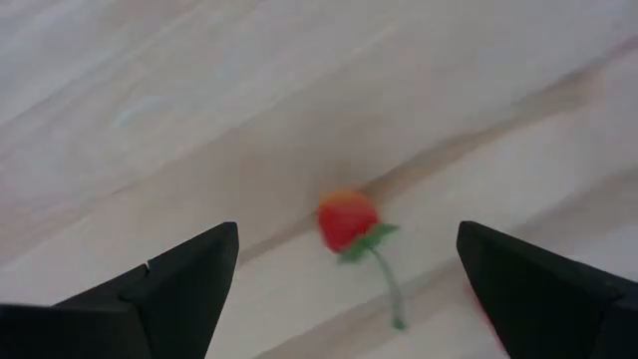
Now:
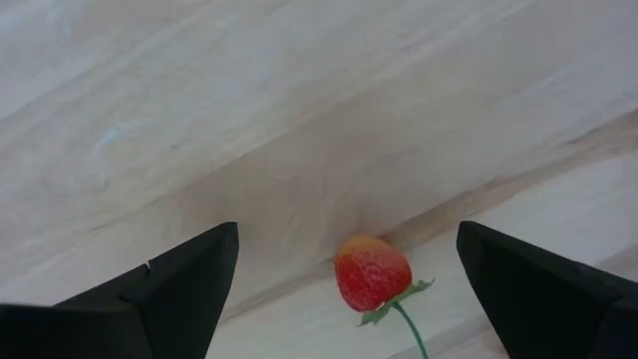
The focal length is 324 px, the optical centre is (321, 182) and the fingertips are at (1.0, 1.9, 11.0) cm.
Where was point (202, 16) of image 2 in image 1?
[200, 11]
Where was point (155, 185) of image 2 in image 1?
[167, 153]
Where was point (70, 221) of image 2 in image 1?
[94, 187]
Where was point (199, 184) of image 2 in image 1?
[205, 151]
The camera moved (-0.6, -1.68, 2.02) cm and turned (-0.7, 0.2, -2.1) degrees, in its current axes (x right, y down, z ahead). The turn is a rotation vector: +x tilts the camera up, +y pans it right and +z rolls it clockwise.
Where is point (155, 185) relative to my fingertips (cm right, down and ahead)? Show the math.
Same point in image 1: (167, 153)
Lens distortion: small
Corrected for the turn = (167, 153) rotated by (0.7, -0.2, 2.1) degrees = (167, 143)
Shift in y = 143 - 185 = -42 px
Pixels from centre = 143 - 182 = -39 px
Depth = (focal length * move down - pixels from centre * move ahead) / shift = (324 * (-1.68) - (-39) * 2.02) / (-42) = (-544.32 - (-78.78)) / (-42) = -465.54 / (-42) = 11.1 cm
Right of the camera = (x - centre x) * depth / focal length = (155 - 321) * 11.1 / 324 = -5.7 cm
Down from the camera = (y - centre y) * depth / focal length = (185 - 182) * 11.1 / 324 = 0.1 cm
Offset = (right, down, depth) - fingertips = (-5.7, 0.1, 11.1) - (1.0, 1.9, 11.0) = (-6.7, -1.8, 0.1) cm
If I closed now, would that point be between the fingertips? no
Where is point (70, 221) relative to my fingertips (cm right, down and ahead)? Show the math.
Same point in image 1: (94, 187)
Lens distortion: small
Corrected for the turn = (94, 187) rotated by (0.7, -0.2, 2.1) degrees = (92, 175)
Shift in y = 175 - 221 = -46 px
Pixels from centre = 175 - 182 = -7 px
Depth = (focal length * move down - pixels from centre * move ahead) / shift = (324 * (-1.68) - (-7) * 2.02) / (-46) = (-544.32 - (-14.14)) / (-46) = -530.18 / (-46) = 11.5 cm
Right of the camera: about -9.1 cm
Down from the camera: about 1.4 cm
Offset = (right, down, depth) - fingertips = (-9.1, 1.4, 11.5) - (1.0, 1.9, 11.0) = (-10.1, -0.5, 0.5) cm
If I closed now, would that point be between the fingertips? no
